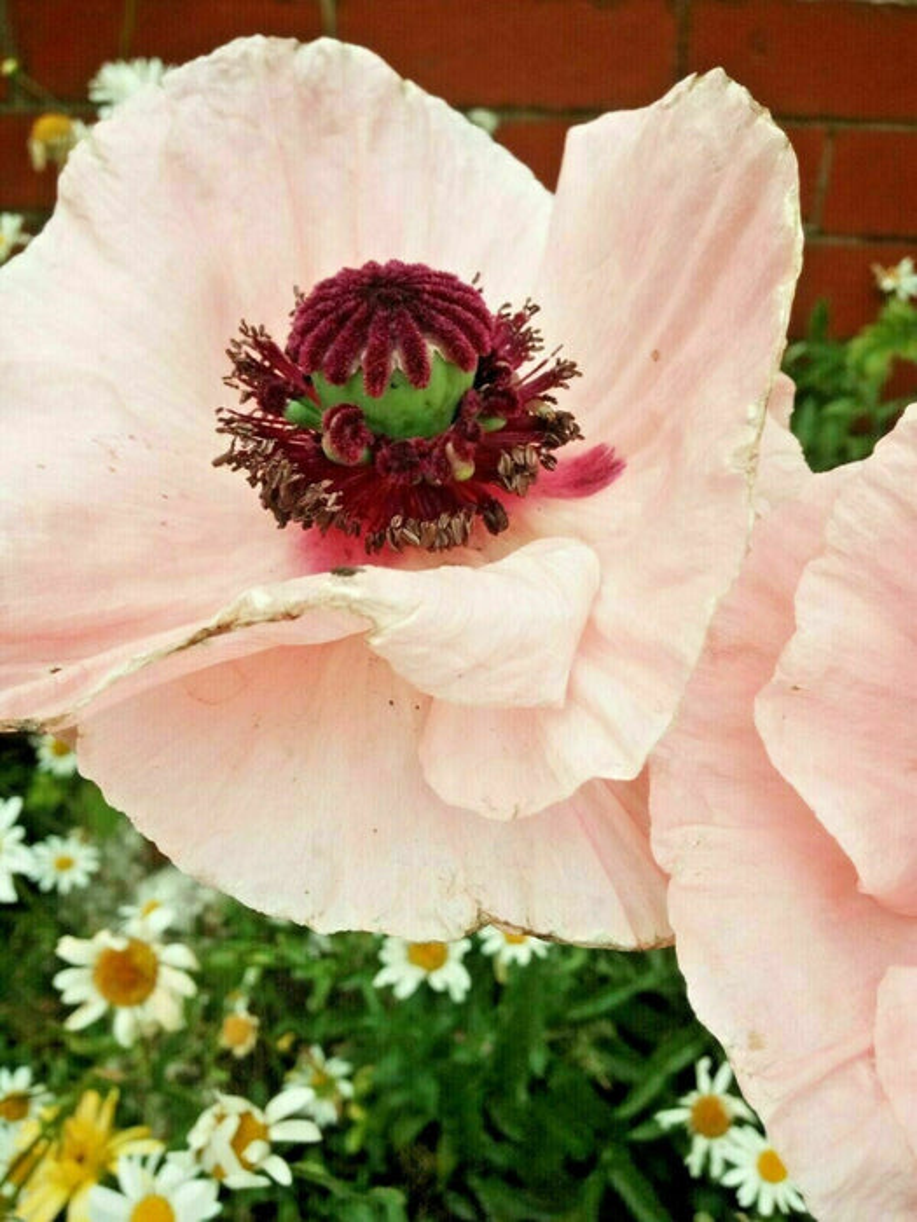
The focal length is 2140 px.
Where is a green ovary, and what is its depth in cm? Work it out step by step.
Pixel: (404, 400)
Opposite edges: (320, 402), (460, 398)
Span in pixels = sqrt((460 - 320)^2 + (402 - 398)^2) = 140 px
Physical span: about 2.3 cm
Distance from the camera = focal length * physical span / span in pixels = 2140 * 2.3 / 140 = 35.2 cm
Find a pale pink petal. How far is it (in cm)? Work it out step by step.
Pixel: (666, 381)
Opposite edges: (629, 774), (692, 82)
Span in pixels = sqrt((692 - 629)^2 + (774 - 82)^2) = 695 px
Physical span: about 10.6 cm
Distance from the camera = focal length * physical span / span in pixels = 2140 * 10.6 / 695 = 32.6 cm
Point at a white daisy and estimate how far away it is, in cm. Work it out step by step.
Pixel: (124, 983)
Opposite edges: (58, 973), (194, 992)
Span in pixels = sqrt((194 - 58)^2 + (992 - 973)^2) = 137 px
Physical span: about 3.6 cm
Distance from the camera = focal length * physical span / span in pixels = 2140 * 3.6 / 137 = 56.2 cm
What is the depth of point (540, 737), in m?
0.31
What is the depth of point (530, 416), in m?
0.37
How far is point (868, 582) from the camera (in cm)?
31.1
